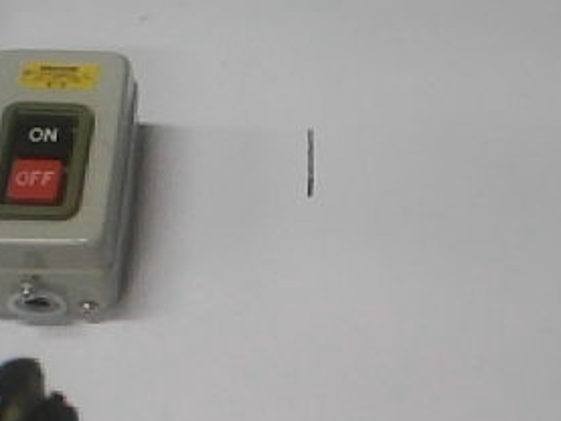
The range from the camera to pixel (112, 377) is 14.6 in.
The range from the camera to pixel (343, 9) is 19.3 in.
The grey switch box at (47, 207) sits 13.7 in from the camera.
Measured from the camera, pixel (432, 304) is 15.5 in away.
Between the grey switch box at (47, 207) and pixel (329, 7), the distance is 8.0 in.
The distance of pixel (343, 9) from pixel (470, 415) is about 8.6 in.
